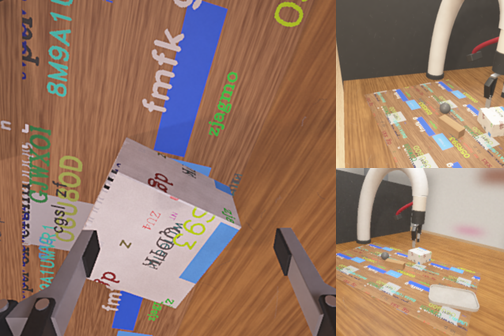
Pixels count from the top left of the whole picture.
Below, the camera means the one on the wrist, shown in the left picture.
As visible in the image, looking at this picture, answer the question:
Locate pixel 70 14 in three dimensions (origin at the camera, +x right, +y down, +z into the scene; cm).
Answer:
(-5.5, -8.7, 16.8)

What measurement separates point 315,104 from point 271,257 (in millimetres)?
140

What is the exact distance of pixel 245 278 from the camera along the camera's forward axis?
0.264m

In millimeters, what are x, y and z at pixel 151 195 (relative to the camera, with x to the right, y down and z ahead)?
(-9, 16, 163)

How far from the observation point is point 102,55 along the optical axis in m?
0.177

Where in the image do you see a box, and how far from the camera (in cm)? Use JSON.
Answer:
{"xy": [159, 225], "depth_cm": 17.3}

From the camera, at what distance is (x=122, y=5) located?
164 mm

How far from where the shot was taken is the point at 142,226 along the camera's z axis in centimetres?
17.3

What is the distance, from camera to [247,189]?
8.60 inches

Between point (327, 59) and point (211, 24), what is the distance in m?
0.076

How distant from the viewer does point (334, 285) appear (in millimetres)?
265

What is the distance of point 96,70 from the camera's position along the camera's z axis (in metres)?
0.181

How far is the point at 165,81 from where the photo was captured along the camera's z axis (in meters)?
0.182
